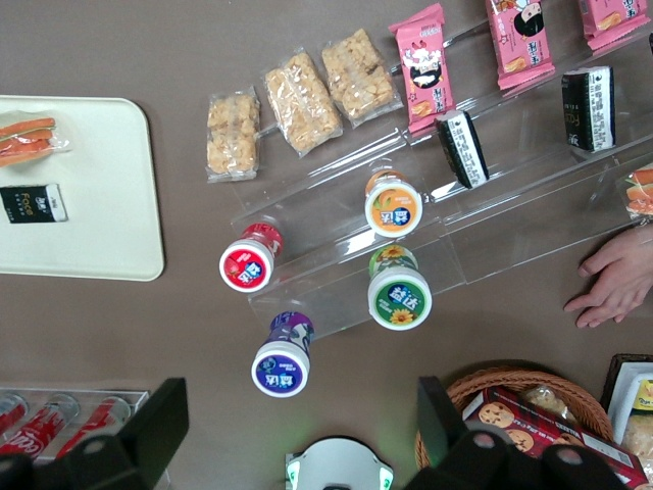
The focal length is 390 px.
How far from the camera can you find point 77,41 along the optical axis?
51.1cm

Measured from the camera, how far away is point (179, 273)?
1.995 ft

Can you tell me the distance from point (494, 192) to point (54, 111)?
24.25 inches

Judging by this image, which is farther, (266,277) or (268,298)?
(268,298)

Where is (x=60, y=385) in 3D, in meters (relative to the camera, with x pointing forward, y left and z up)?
(0.699, 0.485, -0.251)

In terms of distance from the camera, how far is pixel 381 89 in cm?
44.9

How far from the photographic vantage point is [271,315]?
45.2cm

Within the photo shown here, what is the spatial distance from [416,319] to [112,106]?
1.603ft

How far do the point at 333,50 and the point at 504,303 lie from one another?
0.426 m

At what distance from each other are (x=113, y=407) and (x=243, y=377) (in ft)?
0.735

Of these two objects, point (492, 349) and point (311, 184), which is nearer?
point (311, 184)

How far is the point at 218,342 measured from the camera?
643mm

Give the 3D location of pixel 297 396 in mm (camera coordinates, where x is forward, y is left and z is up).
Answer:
(665, 57, -256)

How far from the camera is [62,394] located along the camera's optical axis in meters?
0.695

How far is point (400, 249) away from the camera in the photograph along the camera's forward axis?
40.4cm

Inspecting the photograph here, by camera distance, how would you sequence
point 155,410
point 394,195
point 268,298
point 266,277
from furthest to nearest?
1. point 268,298
2. point 266,277
3. point 394,195
4. point 155,410

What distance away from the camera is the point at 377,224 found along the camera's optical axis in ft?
1.263

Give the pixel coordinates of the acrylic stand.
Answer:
(490,218)
